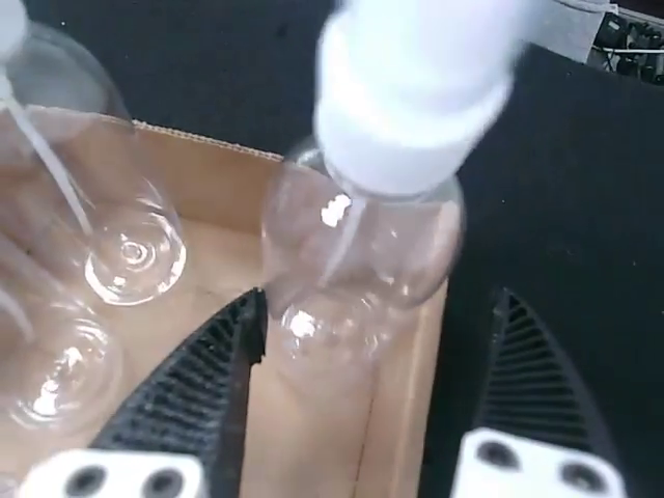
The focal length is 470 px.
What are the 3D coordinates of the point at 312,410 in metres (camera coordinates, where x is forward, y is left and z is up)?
(0.157, 0.005, -0.055)

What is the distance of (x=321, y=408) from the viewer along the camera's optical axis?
0.517 ft

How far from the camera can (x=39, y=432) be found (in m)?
0.15

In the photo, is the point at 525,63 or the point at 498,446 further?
the point at 525,63

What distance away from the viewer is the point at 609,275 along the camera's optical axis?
18.2 centimetres

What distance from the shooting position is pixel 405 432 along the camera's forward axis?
0.11 meters

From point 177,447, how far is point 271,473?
77 mm

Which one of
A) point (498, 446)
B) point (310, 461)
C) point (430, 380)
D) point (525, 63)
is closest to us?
point (498, 446)

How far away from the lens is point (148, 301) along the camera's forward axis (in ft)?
0.56

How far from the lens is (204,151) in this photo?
5.87 inches

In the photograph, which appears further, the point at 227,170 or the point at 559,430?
the point at 227,170

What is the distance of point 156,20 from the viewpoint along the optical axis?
0.813 ft

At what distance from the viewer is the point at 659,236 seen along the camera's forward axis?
191mm

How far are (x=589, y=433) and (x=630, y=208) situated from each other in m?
0.15

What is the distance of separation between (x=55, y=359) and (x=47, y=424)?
21mm

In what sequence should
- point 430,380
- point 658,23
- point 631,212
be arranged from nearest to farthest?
point 430,380
point 631,212
point 658,23

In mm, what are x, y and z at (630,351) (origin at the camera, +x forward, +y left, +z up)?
(169, -109, -38)

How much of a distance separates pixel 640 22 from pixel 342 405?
1394mm

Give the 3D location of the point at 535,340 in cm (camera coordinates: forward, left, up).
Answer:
(10.2, -4.5, -2.1)

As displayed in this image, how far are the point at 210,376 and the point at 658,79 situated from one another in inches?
52.56

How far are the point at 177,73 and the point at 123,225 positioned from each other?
0.09 m

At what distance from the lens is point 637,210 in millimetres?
196

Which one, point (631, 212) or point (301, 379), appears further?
point (631, 212)
